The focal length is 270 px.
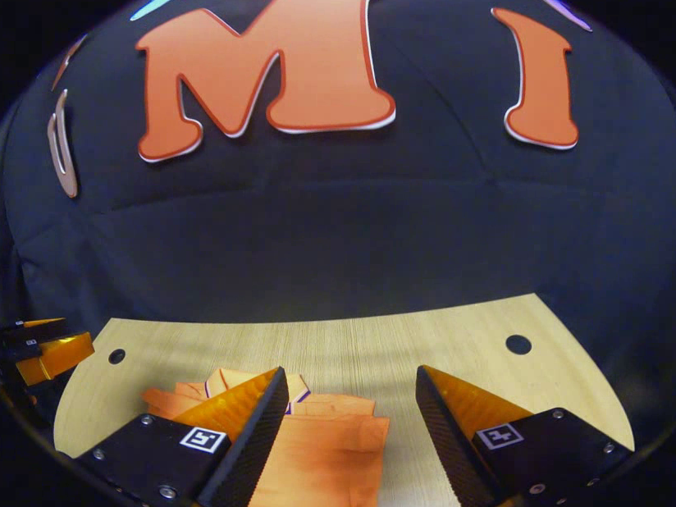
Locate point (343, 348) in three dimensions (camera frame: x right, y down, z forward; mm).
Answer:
(8, 180, 414)

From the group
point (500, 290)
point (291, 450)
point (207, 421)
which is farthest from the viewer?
point (500, 290)

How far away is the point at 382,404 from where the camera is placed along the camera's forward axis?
300 mm

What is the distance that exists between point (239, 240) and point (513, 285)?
0.516 metres

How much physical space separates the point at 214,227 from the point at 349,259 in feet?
0.695

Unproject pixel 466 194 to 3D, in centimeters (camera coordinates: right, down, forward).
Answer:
(17.8, -9.5, 32.7)

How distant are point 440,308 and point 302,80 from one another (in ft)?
1.595

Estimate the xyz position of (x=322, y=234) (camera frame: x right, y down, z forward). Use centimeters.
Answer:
(-2.2, -3.1, 37.1)

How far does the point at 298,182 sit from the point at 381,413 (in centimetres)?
36.3

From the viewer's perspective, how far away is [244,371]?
1.227 feet

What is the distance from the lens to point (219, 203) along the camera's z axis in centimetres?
33.8

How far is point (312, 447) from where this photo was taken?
23.7 cm

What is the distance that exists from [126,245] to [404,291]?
0.528 metres

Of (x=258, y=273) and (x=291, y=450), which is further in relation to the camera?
(x=258, y=273)

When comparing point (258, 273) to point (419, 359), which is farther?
point (258, 273)

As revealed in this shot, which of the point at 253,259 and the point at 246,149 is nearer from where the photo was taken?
the point at 246,149

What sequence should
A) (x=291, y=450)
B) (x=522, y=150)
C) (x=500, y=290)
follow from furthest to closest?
(x=500, y=290)
(x=522, y=150)
(x=291, y=450)

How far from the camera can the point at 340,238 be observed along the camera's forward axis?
1.229ft

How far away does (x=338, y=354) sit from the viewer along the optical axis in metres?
0.402

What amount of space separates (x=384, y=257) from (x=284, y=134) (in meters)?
0.244

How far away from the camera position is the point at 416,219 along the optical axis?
0.355 metres

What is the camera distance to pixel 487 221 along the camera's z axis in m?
0.353

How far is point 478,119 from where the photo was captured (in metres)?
0.259
